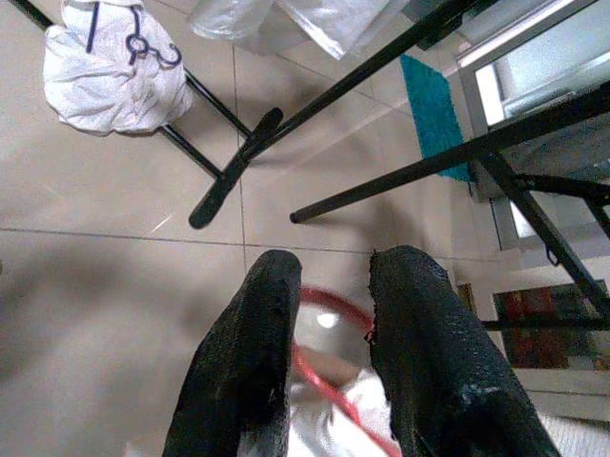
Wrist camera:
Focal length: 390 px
### What's the distance to the spot at (x=303, y=177) from the camera position? Measure in millimetres.
1033 mm.

### How far from the spot at (x=4, y=188) is the dark rack leg located at (x=380, y=63)? Measure in millimetres.
641 mm.

### The spot at (x=4, y=188) and the spot at (x=269, y=263): which one is nearer to the camera?
The spot at (x=269, y=263).

